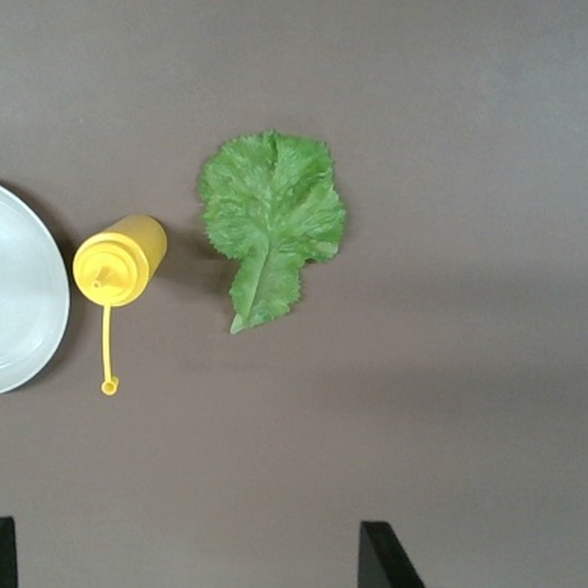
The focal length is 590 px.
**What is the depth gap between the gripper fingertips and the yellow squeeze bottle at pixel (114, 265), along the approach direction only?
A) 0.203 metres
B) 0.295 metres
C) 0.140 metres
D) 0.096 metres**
A)

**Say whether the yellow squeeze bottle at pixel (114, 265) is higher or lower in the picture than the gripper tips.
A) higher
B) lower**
A)

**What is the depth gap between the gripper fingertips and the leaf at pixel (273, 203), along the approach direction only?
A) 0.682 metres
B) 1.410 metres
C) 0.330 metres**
C)

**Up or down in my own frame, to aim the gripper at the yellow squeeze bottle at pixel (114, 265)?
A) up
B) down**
A)

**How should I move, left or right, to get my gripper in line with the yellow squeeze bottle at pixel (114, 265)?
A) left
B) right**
A)

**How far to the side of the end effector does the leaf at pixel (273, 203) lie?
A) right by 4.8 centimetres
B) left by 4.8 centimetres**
A)

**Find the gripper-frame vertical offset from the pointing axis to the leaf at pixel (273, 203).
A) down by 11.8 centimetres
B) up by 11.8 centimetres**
B)

